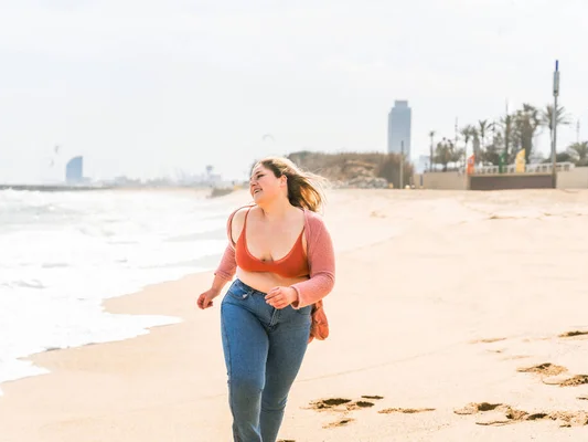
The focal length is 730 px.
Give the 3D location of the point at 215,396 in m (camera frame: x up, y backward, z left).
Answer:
(-1.30, -5.45, 0.58)

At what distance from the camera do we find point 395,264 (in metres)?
11.8

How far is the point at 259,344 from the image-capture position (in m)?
3.11

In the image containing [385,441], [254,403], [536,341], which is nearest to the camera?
[254,403]

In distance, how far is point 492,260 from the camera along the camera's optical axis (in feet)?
37.4

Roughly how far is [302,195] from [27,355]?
180 inches

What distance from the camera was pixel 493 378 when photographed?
16.4 feet

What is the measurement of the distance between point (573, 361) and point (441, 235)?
30.2 ft

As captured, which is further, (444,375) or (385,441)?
(444,375)

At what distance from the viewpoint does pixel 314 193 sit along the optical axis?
345 cm

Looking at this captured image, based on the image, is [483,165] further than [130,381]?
Yes

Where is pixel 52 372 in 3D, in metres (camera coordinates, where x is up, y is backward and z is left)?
(-1.31, -6.34, 2.08)

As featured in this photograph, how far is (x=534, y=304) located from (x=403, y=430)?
4.29m

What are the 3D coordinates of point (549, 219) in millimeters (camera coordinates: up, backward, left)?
(35, -15377, -5415)

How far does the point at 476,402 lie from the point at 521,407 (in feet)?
1.07

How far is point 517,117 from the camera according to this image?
245ft

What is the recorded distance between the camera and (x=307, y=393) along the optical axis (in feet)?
17.3

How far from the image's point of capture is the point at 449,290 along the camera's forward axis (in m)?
9.44

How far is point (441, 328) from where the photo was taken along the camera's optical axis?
7389 millimetres

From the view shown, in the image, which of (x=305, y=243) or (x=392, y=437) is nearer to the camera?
(x=305, y=243)

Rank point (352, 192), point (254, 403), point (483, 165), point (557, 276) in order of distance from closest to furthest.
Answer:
point (254, 403) → point (557, 276) → point (352, 192) → point (483, 165)

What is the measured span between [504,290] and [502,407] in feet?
16.0

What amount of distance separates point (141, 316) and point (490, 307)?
4.12 meters
